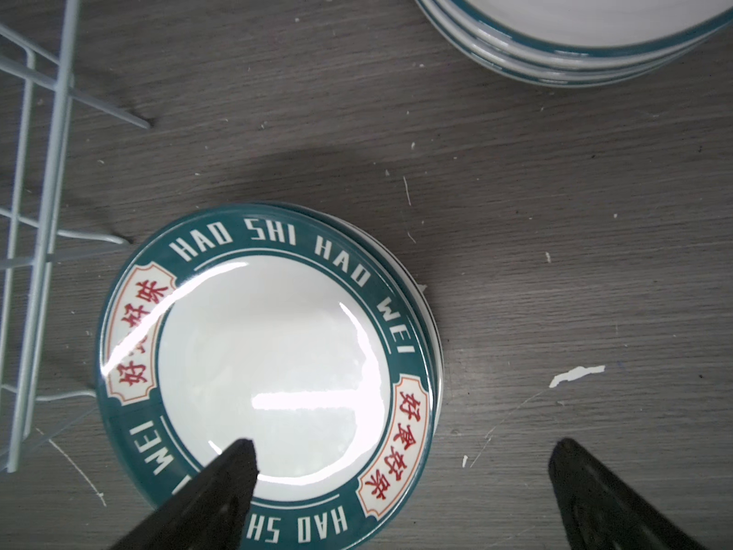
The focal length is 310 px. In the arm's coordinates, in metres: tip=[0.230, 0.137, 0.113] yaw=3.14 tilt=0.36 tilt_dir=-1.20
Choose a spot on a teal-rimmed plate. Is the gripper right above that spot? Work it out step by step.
Teal-rimmed plate: at (268, 337)
Going straight down, the gripper lands at: (426, 378)
Error right in the picture ≈ -0.084 m
Error up in the picture ≈ 0.013 m
Picture right, in the arm's axes = (cos(yaw), sin(yaw)) = (cos(3.14), sin(3.14)) = (-1.000, 0.002)
Picture up, in the arm's axes = (-sin(yaw), cos(yaw)) = (-0.002, -1.000)
Move = error right · picture right + error up · picture up = -0.084 · (-1.000, 0.002) + 0.013 · (-0.002, -1.000) = (0.084, -0.013) m
New position = tip + move = (0.230, 0.137) + (0.084, -0.013) = (0.314, 0.124) m
Length of the move = √(0.084² + (-0.013)²) = 0.085 m
Lined up (within 0.02 m)? 0.085 ≥ 0.02, so no
